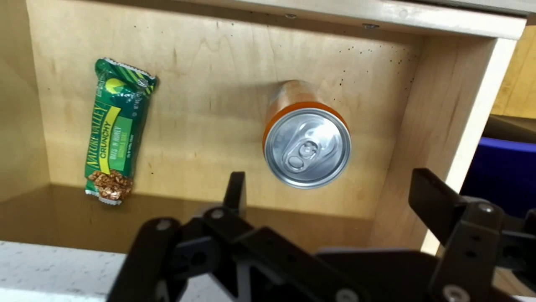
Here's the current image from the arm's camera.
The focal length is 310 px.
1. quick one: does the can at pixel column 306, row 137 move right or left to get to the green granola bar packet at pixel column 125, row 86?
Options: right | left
left
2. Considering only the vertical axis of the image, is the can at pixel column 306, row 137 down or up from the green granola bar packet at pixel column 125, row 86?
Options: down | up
down
